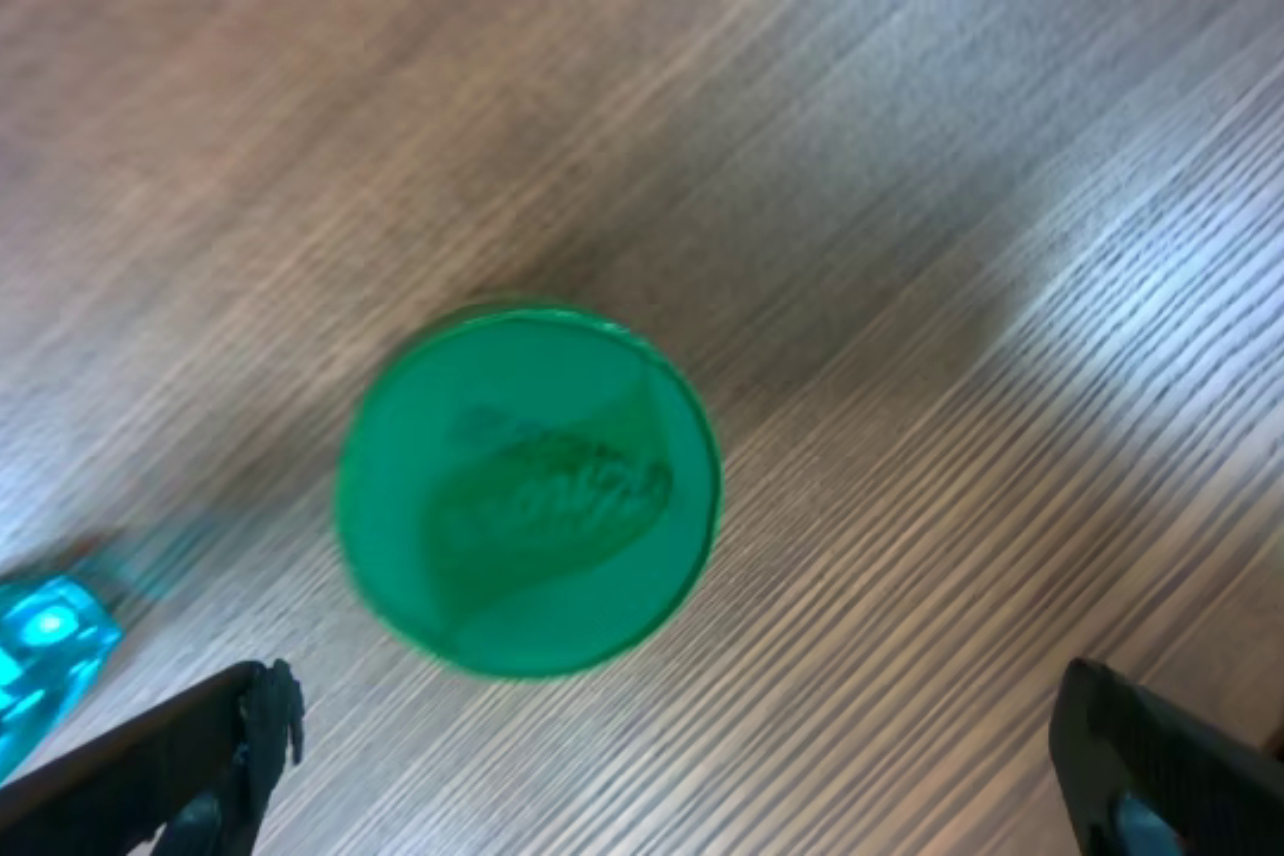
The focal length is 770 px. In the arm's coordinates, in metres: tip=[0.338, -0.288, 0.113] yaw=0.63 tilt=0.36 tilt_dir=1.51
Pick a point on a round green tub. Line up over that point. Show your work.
Round green tub: at (531, 486)
Where the gripper would land: (605, 574)
Error right in the picture: about -0.013 m
Error up in the picture: about 0.017 m
Picture right, in the arm's axes = (cos(yaw), sin(yaw)) = (cos(0.63), sin(0.63)) = (0.808, 0.589)
Picture up, in the arm's axes = (-sin(yaw), cos(yaw)) = (-0.589, 0.808)
Move = error right * picture right + error up * picture up = -0.013 * (0.808, 0.589) + 0.017 * (-0.589, 0.808) = (-0.021, 0.006) m
New position = tip + move = (0.338, -0.288) + (-0.021, 0.006) = (0.317, -0.282) m
Length of the move = sqrt((-0.021)^2 + 0.006^2) = 0.022 m
Already lined up (within 0.02 m)? 0.022 >= 0.02, so no
